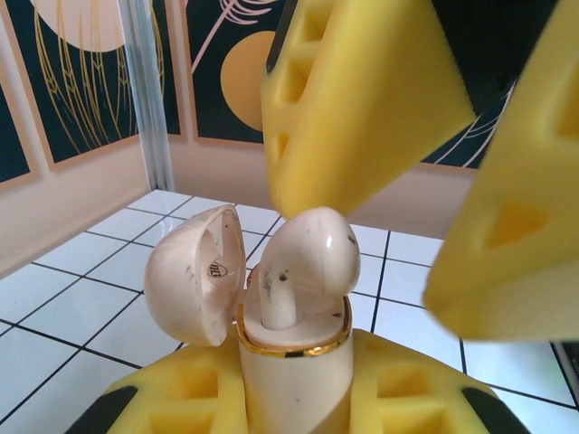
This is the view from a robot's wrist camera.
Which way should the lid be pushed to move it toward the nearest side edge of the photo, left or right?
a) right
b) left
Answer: b) left
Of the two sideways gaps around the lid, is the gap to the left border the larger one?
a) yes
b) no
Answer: b) no
